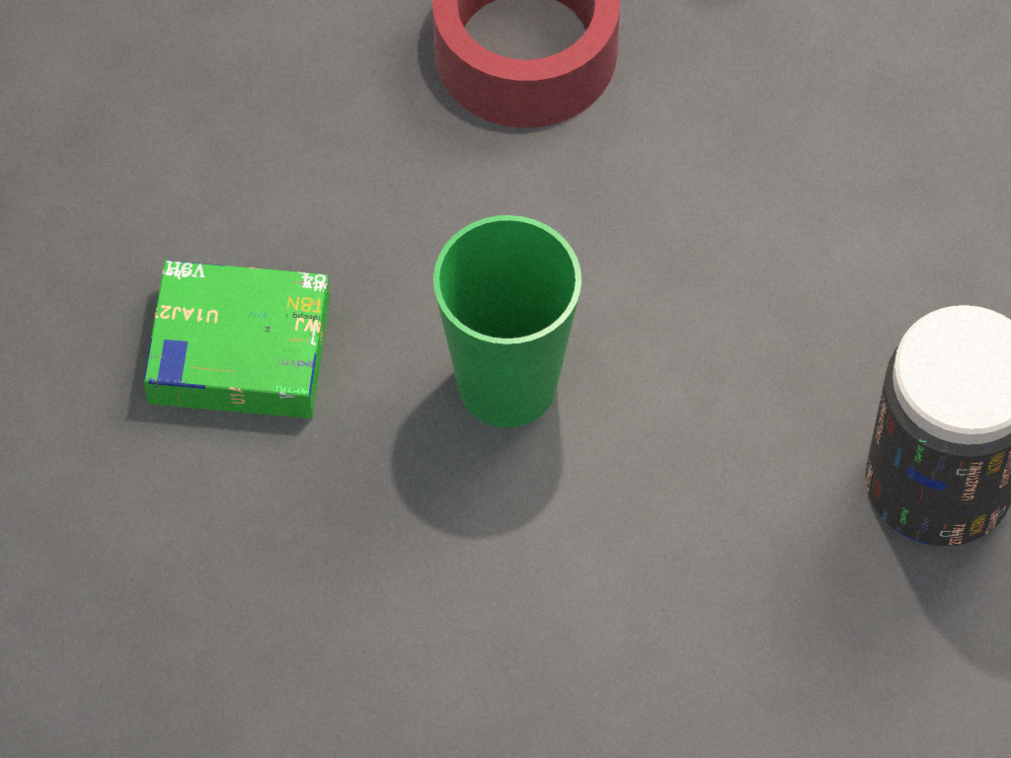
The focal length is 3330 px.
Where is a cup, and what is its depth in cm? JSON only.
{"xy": [507, 300], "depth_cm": 174.9}
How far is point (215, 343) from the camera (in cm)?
175.5
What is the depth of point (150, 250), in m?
1.813
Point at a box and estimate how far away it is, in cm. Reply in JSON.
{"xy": [237, 339], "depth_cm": 175.7}
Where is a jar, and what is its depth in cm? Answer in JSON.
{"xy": [945, 428], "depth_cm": 161.8}
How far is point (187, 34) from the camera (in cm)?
187.9
